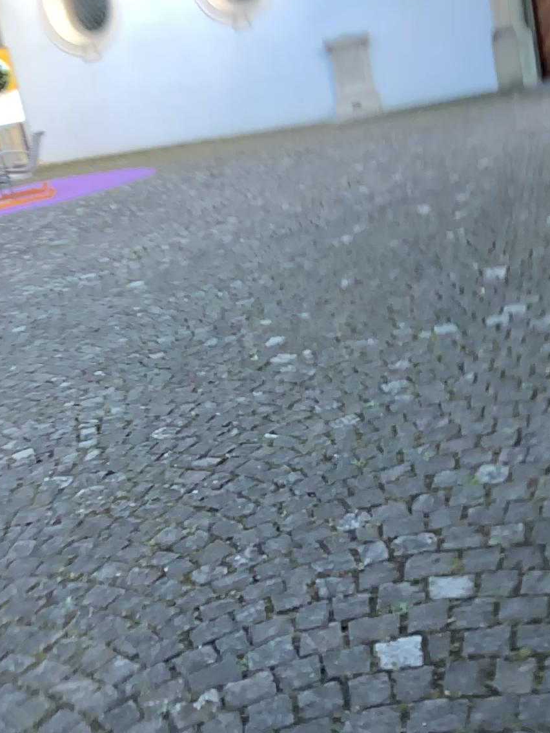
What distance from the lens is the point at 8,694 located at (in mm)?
2400

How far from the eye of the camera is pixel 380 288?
16.2 feet

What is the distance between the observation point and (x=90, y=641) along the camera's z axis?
2.54 metres

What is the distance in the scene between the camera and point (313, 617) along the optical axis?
2.36 metres

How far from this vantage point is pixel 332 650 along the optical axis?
2205 millimetres

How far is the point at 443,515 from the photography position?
8.63 feet

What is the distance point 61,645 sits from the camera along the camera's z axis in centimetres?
256

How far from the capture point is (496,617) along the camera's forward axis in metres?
2.13

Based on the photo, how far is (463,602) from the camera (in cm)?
222
